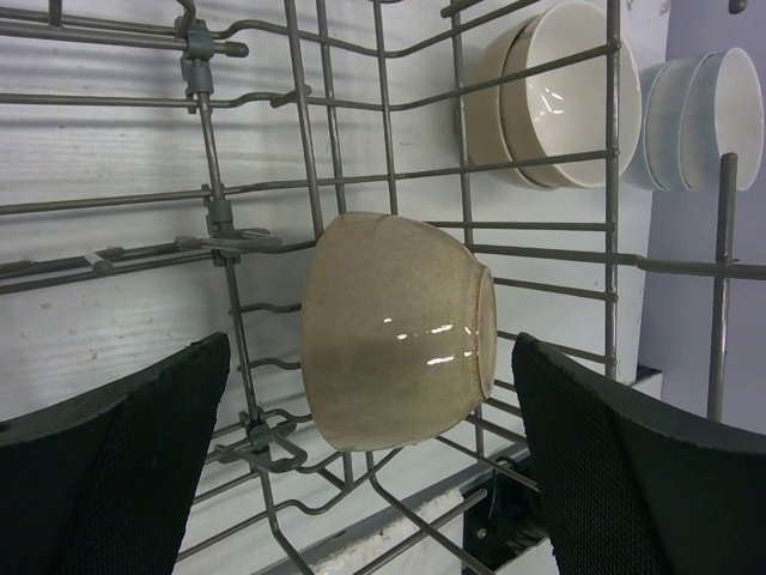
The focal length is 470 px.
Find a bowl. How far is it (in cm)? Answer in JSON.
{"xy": [396, 330], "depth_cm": 18.0}
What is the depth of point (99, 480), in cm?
8.2
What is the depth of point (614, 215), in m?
0.189
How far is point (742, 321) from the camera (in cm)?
57.2
